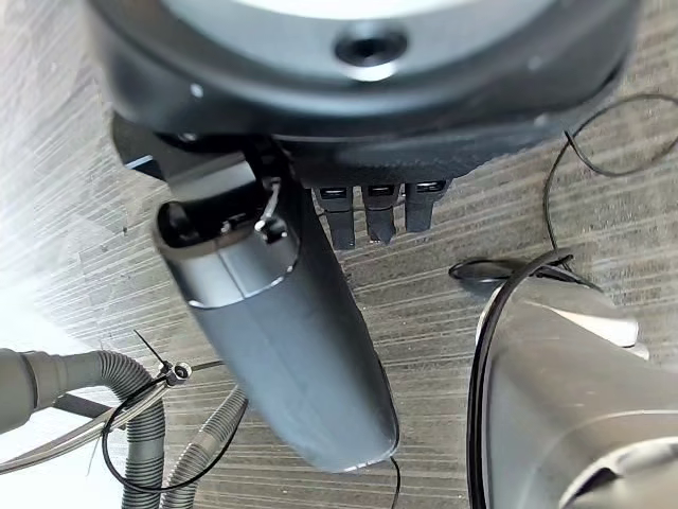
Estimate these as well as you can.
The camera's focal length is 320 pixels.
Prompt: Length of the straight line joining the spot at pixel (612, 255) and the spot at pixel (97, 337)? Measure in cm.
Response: 151.0

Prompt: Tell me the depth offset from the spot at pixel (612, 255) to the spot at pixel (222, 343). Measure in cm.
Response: -45.6

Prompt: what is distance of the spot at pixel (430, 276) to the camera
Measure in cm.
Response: 65.9

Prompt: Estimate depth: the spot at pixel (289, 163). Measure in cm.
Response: 7.3

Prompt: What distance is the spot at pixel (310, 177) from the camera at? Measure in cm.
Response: 8.1

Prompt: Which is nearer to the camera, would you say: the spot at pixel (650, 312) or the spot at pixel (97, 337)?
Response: spot at pixel (650, 312)

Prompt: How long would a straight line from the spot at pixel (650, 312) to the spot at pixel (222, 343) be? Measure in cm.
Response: 69.6

